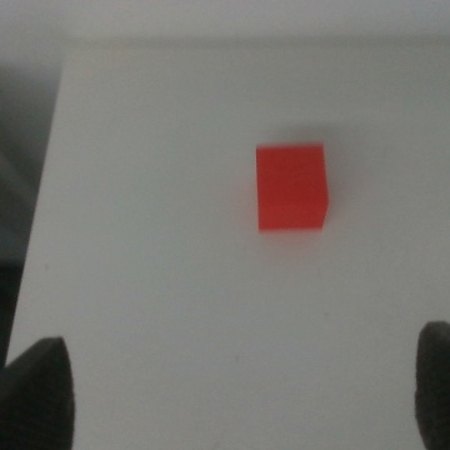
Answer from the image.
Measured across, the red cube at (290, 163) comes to 5.0cm.
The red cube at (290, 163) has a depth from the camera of 42.0cm.
